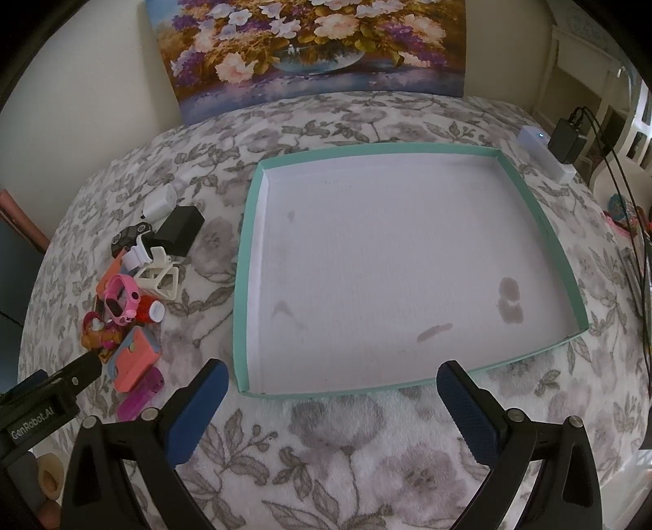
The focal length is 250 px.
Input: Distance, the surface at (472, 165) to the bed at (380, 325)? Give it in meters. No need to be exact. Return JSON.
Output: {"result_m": null}
Input: Where in the image do you see the shallow teal-rimmed white cardboard tray, and how far from the camera (in meters)? Return JSON.
Output: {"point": [244, 261], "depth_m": 0.19}
